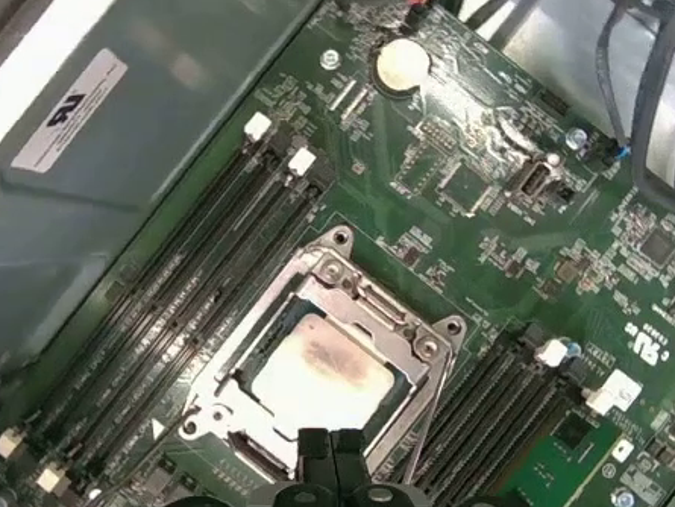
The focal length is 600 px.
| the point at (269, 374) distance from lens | 8.9 inches |
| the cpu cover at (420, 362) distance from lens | 9.1 inches |
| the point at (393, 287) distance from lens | 9.3 inches |
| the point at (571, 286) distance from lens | 9.5 inches |
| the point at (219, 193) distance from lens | 9.0 inches |
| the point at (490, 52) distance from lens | 9.3 inches |
